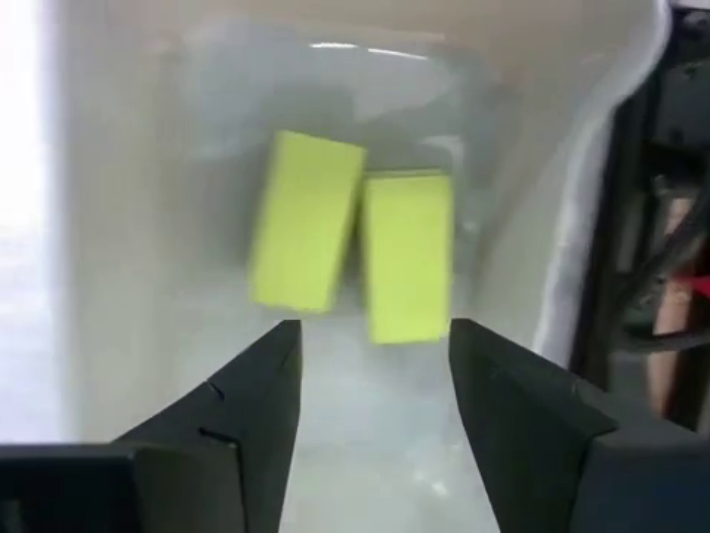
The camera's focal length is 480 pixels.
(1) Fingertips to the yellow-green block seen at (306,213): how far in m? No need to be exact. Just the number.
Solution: 0.07
